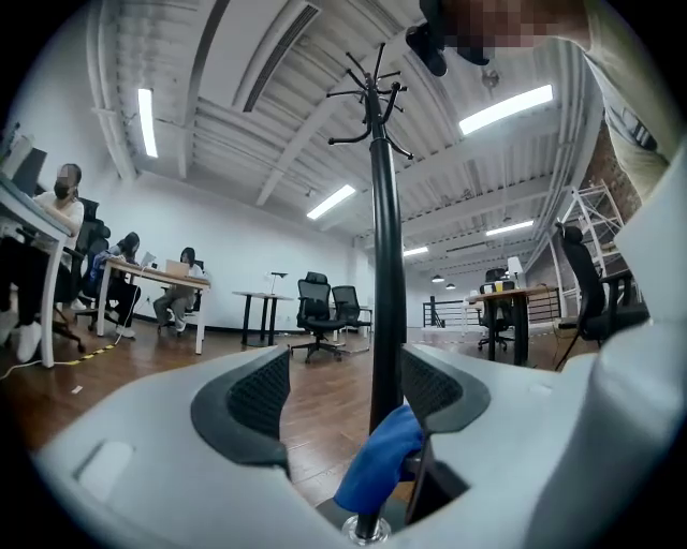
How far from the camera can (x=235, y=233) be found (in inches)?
108.24

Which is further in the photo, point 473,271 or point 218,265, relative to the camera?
point 473,271

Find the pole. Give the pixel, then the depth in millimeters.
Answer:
[384,268], 242 millimeters

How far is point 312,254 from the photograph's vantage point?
12.872 feet

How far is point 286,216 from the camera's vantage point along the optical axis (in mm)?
3512

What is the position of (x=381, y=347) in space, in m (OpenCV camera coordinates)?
(0.051, 0.111, 0.217)

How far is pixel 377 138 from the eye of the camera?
306mm

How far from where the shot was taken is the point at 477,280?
4.464 metres

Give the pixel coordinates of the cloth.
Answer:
[378, 473]

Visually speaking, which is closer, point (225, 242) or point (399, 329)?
point (399, 329)

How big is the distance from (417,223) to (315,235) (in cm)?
256.9

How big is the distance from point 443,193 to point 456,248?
2.592 meters

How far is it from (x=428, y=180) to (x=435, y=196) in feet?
1.722

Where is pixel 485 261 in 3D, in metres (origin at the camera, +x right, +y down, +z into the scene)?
(4.603, -0.329, 4.380)

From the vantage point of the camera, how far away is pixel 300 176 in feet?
8.768

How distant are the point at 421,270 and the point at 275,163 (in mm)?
5467

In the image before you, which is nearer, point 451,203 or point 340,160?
point 340,160

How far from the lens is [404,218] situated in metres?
3.869

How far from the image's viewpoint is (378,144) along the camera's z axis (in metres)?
0.301
